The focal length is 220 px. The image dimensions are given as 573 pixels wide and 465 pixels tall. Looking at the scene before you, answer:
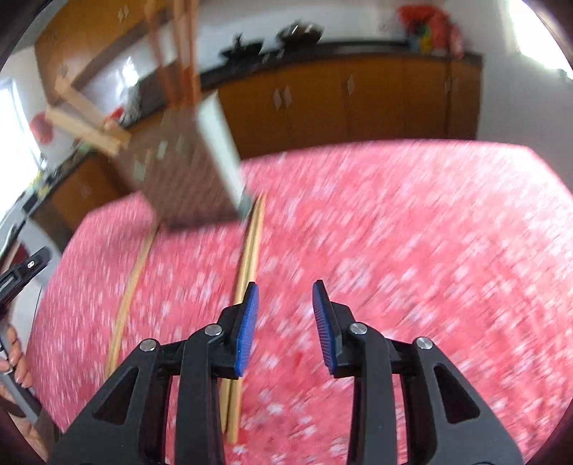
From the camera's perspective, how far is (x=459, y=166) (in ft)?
0.87

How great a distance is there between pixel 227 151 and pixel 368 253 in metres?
0.18

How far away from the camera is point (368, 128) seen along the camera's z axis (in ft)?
4.17

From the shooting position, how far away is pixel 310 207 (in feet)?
0.86

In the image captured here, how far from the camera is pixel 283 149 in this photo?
1.39 m

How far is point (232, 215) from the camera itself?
0.869ft

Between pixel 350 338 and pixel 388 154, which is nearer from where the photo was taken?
pixel 350 338

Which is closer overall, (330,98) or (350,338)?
(350,338)

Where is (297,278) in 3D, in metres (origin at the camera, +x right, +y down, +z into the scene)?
(0.010, 0.042, 0.198)

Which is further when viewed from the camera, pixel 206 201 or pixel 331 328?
pixel 206 201

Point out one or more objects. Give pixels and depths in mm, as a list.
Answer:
- holder [186, 168]: 212 mm
- cloth [430, 250]: 183 mm

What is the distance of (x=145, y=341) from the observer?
64 millimetres

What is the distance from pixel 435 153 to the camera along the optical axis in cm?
29.8

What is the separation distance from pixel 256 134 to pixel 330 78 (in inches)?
22.77

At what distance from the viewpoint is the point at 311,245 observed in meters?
0.22

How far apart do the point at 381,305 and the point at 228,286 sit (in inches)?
5.56

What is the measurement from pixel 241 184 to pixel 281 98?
44.52 inches

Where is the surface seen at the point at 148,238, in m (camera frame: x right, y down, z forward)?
(-0.214, 0.008, 0.296)
